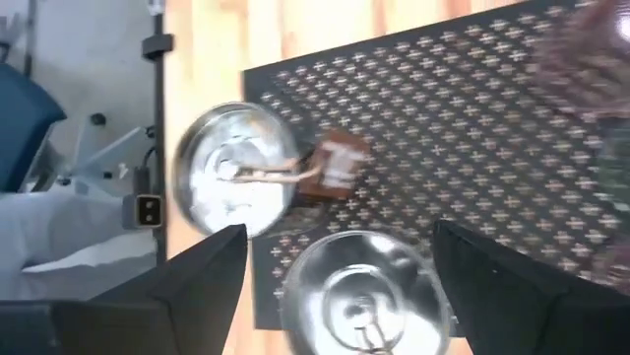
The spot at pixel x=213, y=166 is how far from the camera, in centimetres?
18.0
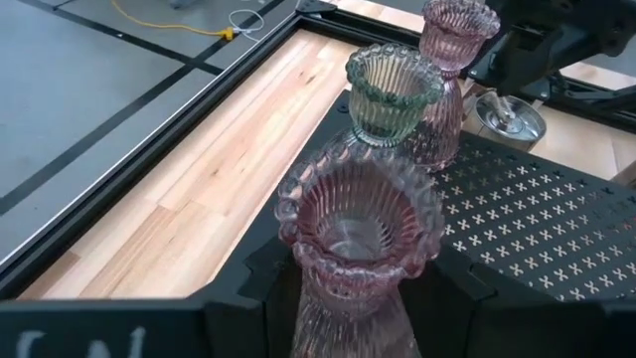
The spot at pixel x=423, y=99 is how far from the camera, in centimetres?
12.1
